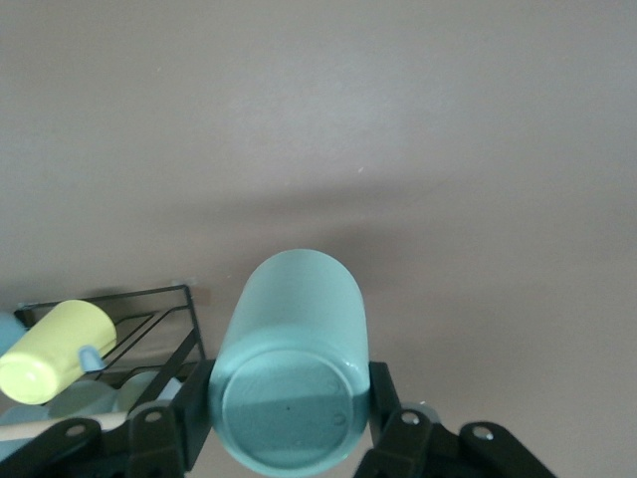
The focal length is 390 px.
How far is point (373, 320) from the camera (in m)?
0.497
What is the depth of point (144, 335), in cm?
50.1
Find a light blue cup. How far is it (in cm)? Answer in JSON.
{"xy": [291, 375], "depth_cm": 12.8}
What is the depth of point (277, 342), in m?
0.128
